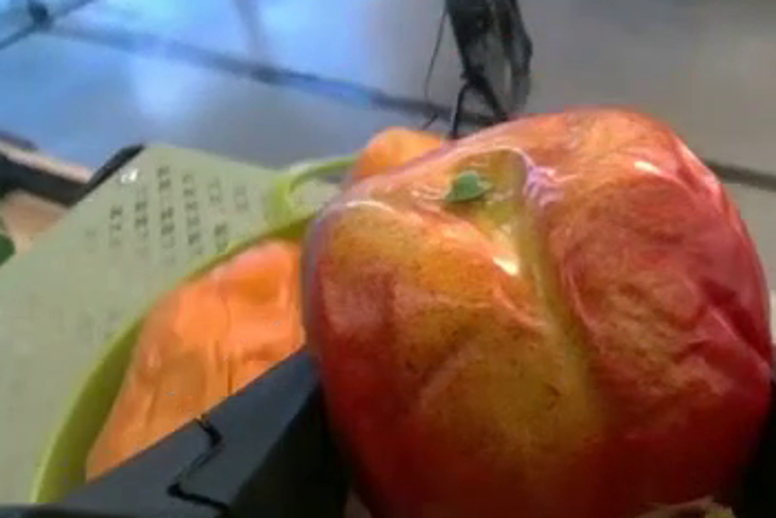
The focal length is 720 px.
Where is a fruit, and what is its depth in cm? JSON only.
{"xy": [538, 330], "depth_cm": 7.5}
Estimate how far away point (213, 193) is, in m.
0.337
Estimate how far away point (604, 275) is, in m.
0.077
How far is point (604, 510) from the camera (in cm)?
7.7
